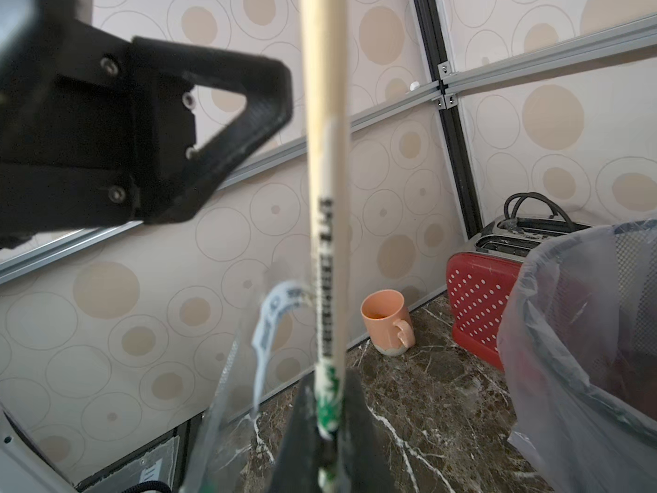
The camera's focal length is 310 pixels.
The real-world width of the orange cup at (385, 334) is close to 0.08 m.
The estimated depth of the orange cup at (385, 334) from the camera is 0.60 m.
